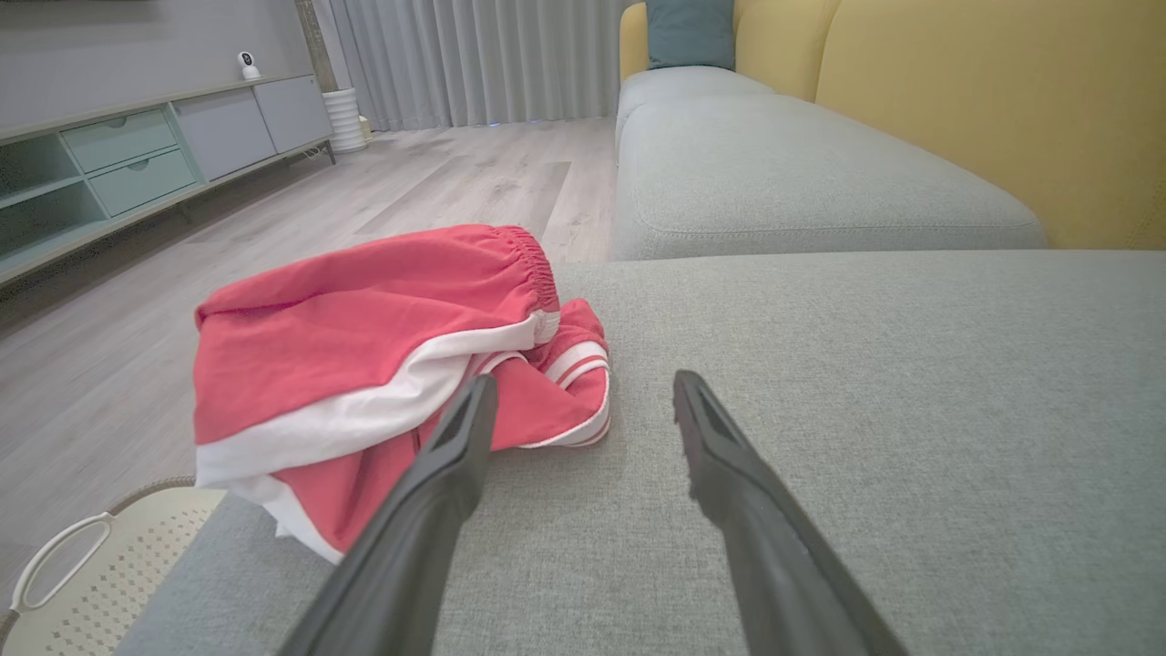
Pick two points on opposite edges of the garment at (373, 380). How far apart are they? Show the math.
True span: about 16.9 cm
Edges: (196, 463), (556, 296)
Apparent span = sqrt((556 - 196)^2 + (463 - 296)^2) = 397 px
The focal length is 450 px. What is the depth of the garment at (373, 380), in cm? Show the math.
Depth = focal length * true span / apparent span = 450 * 16.9 / 397 = 19.2 cm
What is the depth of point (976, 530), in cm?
17.7
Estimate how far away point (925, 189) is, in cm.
58.1
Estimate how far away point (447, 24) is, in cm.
310.2
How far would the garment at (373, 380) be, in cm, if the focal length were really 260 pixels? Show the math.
Depth = focal length * true span / apparent span = 260 * 16.9 / 397 = 11.1 cm
